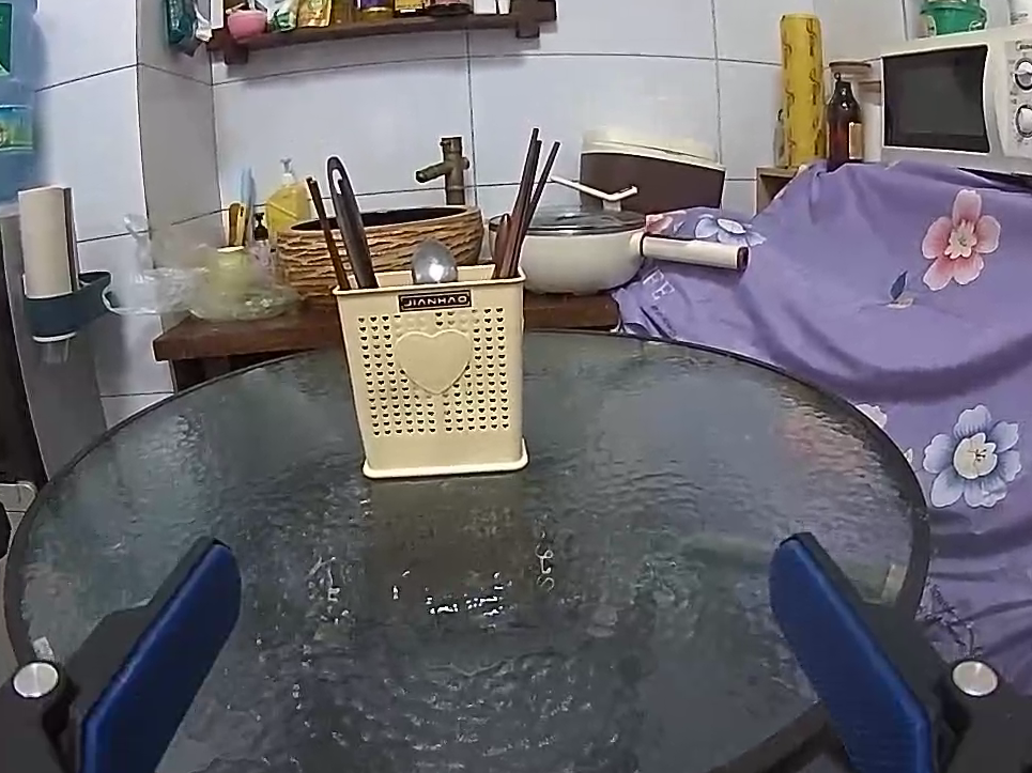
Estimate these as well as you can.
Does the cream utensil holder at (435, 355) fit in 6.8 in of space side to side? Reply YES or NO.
YES
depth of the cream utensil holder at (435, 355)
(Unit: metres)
0.499 m
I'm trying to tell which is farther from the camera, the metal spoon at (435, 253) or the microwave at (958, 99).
the microwave
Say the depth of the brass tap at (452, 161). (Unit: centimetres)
136.4 cm
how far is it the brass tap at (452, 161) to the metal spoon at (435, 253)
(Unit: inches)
34.5 in
